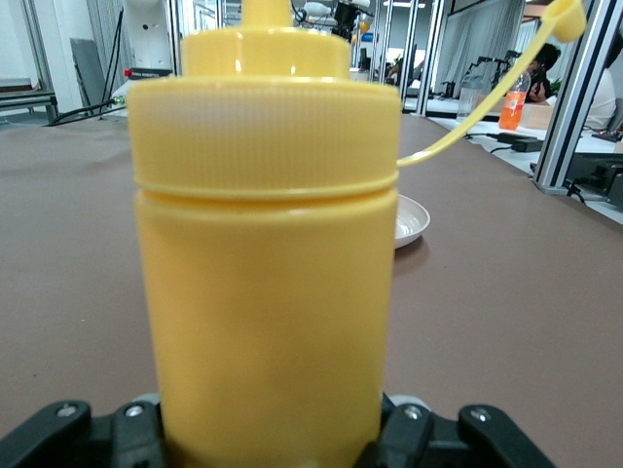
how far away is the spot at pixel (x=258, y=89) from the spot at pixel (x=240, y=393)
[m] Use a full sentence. The distance of the spot at pixel (x=240, y=393) from the spot at pixel (x=258, y=89) is about 0.062m.
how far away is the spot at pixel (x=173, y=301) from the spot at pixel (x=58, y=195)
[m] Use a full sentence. The distance of the spot at pixel (x=58, y=195) from the spot at pixel (x=173, y=301) is about 0.549m.
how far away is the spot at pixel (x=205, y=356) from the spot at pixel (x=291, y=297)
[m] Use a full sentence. The distance of the spot at pixel (x=291, y=297) from the spot at pixel (x=205, y=356) is about 0.023m.
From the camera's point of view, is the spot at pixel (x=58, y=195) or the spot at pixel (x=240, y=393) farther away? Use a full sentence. Between the spot at pixel (x=240, y=393) and the spot at pixel (x=58, y=195), the object deeper in the scene is the spot at pixel (x=58, y=195).
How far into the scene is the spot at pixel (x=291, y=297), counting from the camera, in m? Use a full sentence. The scene depth at the spot at pixel (x=291, y=297) is 0.075m.
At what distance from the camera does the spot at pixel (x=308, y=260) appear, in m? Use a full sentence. The estimated depth of the spot at pixel (x=308, y=260) from the camera is 0.073m.
